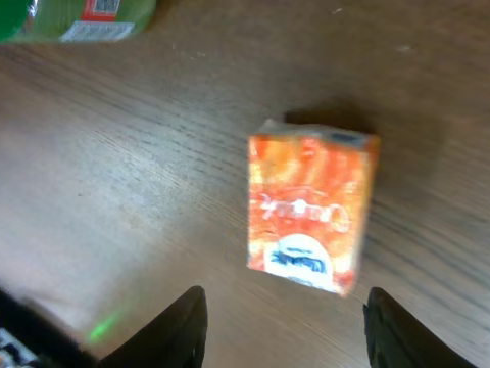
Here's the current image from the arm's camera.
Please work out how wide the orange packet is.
About 5.2 centimetres, judging by the image.
